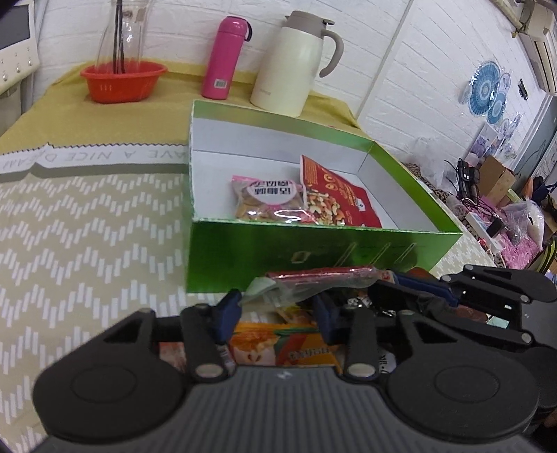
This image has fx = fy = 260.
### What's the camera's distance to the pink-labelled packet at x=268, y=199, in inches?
9 inches

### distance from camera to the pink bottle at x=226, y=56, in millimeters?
455 millimeters

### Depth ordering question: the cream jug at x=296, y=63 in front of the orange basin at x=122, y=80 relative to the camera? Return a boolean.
false

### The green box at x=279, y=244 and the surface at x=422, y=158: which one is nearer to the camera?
the green box at x=279, y=244

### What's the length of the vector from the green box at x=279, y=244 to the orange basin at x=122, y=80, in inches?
17 inches

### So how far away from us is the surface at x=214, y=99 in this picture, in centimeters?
51 centimeters

